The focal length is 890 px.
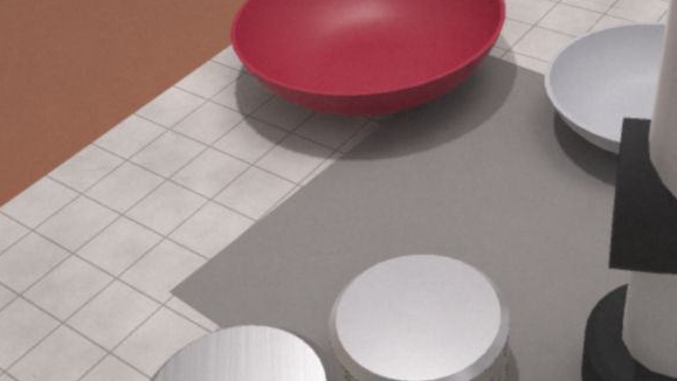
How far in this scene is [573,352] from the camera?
1.404 feet

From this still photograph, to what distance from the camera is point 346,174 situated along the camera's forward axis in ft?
1.807

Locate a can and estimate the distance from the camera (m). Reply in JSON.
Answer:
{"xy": [420, 341], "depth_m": 0.401}

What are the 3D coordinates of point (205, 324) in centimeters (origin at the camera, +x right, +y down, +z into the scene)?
(-7.0, 7.1, 47.3)

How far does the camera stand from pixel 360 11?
0.671 meters

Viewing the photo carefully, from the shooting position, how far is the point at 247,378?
0.949 ft

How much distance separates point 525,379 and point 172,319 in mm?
188

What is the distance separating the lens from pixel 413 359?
1.292 ft

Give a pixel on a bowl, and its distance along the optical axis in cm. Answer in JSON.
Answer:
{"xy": [368, 30], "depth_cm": 66.5}

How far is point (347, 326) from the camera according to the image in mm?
413

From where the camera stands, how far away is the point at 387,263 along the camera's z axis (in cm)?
44.0

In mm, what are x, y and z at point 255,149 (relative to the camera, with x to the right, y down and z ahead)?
(-54, -27, 582)

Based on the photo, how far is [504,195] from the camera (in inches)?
20.41
